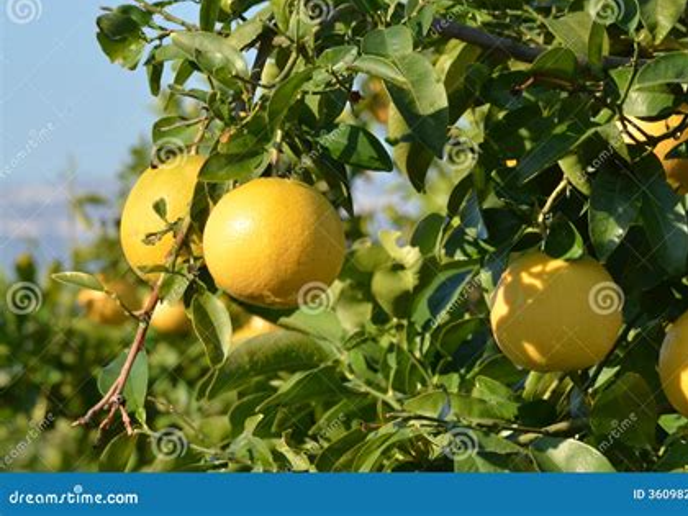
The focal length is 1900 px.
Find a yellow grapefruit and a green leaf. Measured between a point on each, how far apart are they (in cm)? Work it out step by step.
Yellow grapefruit: at (274, 241), depth ≈ 147.5 cm
Green leaf: at (267, 359), depth ≈ 179.3 cm
Gap in the image plane ≈ 11.5 cm
Depth gap = 179.3 - 147.5 = 31.8 cm
Distance = √(gap in the image plane² + depth gap²) = √(11.5² + 31.8²) = 33.8 cm
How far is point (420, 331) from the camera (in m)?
1.872
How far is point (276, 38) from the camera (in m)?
1.550
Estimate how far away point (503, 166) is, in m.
1.641
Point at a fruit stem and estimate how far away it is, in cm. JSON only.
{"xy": [135, 348], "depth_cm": 145.8}
